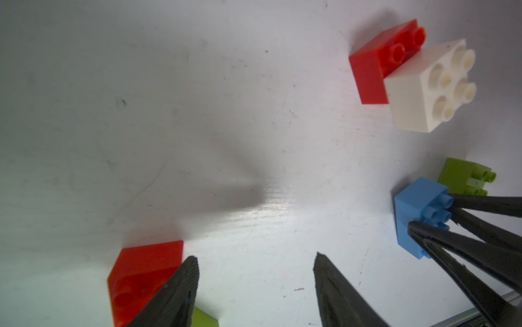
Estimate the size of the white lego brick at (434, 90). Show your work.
Real size ≈ 4.0 cm
Endpoints: (425, 48), (442, 122)
Size in the image = √((442 - 425)² + (122 - 48)²) = 76 px
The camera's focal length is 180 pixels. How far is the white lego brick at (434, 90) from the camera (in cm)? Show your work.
Distance from the camera = focal length · real size / size in the image = 180 · 4.0 / 76 = 9.5 cm
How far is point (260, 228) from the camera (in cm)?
12.4
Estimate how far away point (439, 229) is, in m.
0.134
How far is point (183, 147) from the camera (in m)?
0.096
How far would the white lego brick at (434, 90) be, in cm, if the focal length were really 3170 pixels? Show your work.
Distance from the camera = focal length · real size / size in the image = 3170 · 4.0 / 76 = 166.8 cm
